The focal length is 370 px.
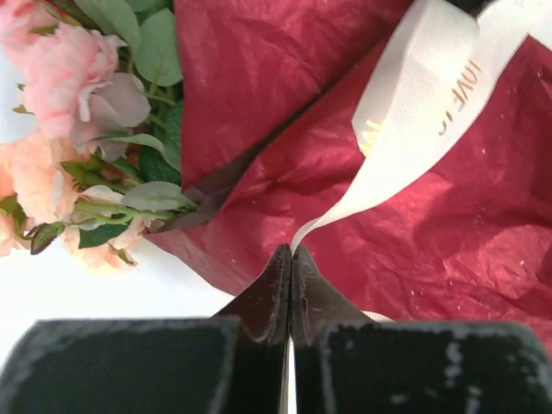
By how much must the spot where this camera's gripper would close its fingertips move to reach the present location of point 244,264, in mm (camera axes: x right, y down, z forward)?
(-25, 15, 68)

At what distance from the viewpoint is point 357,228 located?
0.226 metres

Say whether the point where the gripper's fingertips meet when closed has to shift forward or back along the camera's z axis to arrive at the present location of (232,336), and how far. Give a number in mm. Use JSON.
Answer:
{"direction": "back", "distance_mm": 114}

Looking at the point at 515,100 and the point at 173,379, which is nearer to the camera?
the point at 173,379

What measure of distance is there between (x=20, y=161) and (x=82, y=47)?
8.7 centimetres

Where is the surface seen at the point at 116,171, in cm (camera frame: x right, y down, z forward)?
(-10.1, -2.3, 23.9)

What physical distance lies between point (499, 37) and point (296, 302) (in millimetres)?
175

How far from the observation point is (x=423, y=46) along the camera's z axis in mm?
141

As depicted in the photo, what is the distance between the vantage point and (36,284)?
42.0cm

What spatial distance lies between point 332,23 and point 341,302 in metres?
0.162

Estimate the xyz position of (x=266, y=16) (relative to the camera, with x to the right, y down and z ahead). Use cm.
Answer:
(-0.5, -10.0, 19.5)

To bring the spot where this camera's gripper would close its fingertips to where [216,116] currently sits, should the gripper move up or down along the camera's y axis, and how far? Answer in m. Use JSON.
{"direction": "up", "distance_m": 0.069}

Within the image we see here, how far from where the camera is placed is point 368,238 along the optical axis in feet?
0.745

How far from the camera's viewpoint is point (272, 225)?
215 millimetres

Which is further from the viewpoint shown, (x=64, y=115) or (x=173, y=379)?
(x=64, y=115)

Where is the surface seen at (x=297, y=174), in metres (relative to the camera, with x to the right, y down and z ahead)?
(0.013, -0.018, 0.210)

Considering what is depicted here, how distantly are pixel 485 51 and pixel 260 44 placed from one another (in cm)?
11.3

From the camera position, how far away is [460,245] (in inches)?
8.36

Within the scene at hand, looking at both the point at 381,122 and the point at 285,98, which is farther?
the point at 285,98

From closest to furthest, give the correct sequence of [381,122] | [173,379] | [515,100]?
[173,379]
[381,122]
[515,100]

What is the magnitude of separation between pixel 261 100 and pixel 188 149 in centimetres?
5.1

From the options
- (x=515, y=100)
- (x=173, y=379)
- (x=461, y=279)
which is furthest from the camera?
(x=461, y=279)

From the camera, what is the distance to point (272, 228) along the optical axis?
21.5 cm

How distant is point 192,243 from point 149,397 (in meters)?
0.201

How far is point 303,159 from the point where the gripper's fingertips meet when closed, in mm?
72

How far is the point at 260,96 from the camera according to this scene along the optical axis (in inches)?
8.14

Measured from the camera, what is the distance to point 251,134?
21.2cm
